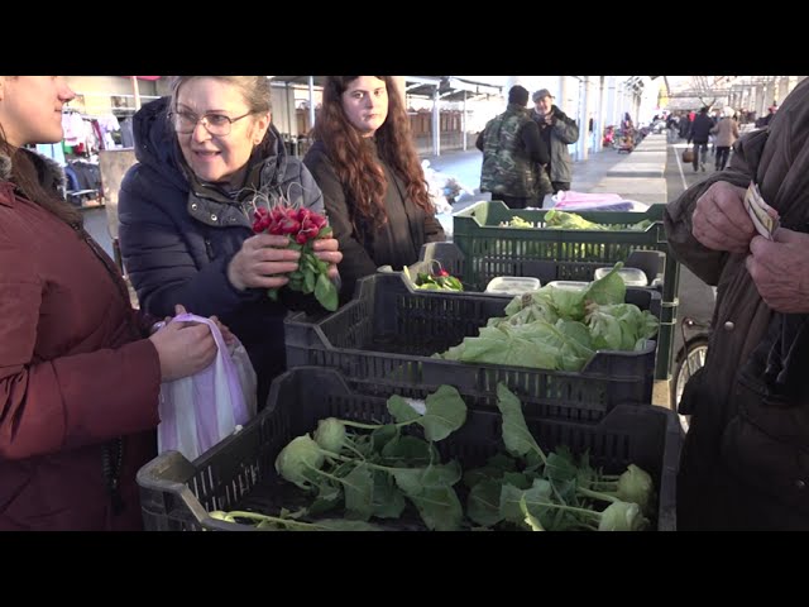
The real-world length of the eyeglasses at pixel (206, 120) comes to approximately 0.4 feet.
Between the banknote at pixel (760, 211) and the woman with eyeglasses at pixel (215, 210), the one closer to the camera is the banknote.
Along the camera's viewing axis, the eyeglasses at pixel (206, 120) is 4.9 feet out.
